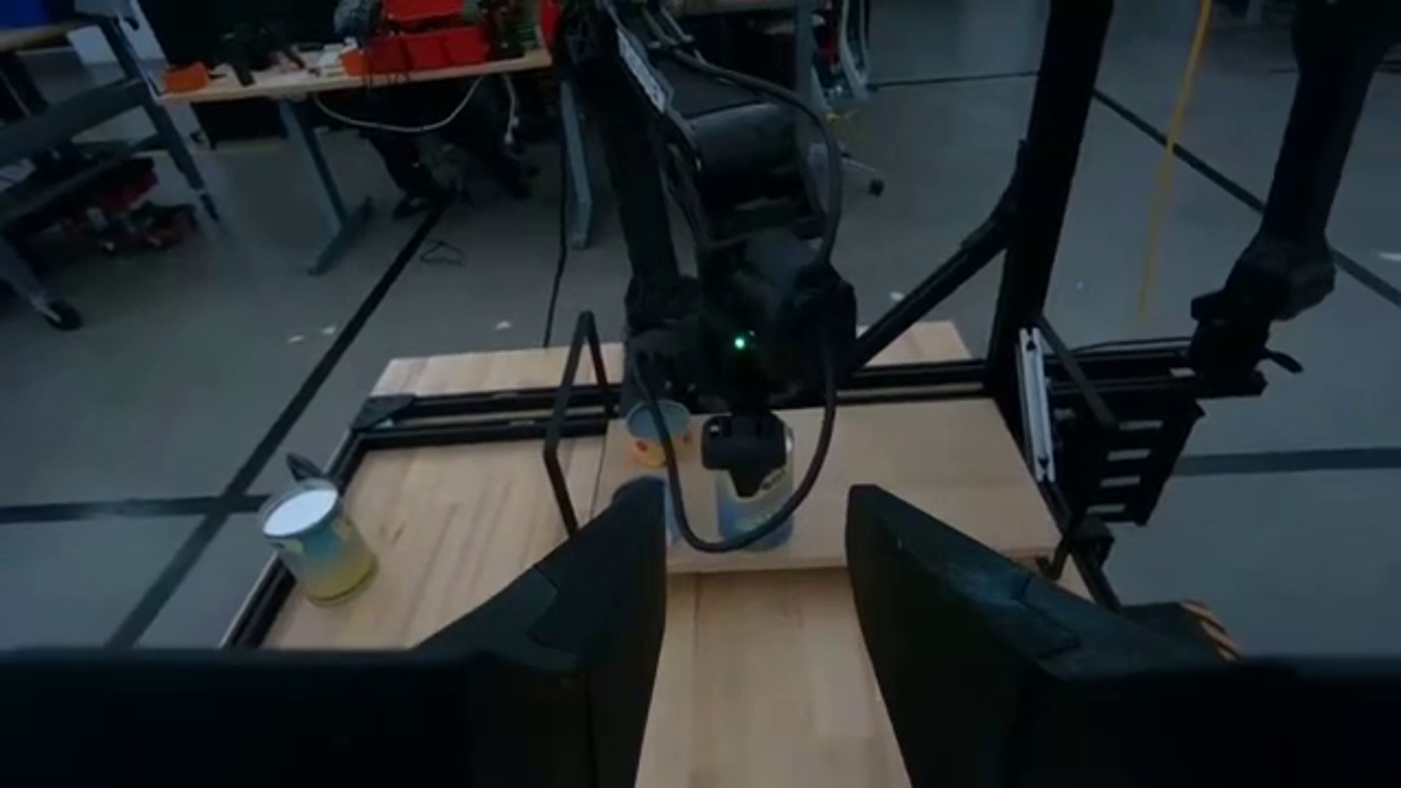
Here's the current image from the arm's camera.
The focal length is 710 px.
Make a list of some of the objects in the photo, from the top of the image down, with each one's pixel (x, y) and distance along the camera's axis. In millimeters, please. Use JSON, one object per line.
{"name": "red plastic bin", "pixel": [467, 44], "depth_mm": 2704}
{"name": "red plastic bin", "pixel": [427, 51], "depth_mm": 2691}
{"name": "red plastic bin", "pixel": [386, 55], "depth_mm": 2699}
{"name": "wooden board", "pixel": [290, 84], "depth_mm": 2740}
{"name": "wooden workbench", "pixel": [290, 90], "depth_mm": 2749}
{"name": "gray metal cart", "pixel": [42, 128], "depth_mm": 2992}
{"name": "wooden board", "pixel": [959, 465], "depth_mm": 665}
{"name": "blue and white can", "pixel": [307, 526], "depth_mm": 600}
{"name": "wooden board", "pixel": [449, 528], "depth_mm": 717}
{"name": "wooden workbench", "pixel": [765, 677], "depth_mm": 562}
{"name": "wooden board", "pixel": [765, 679], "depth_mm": 562}

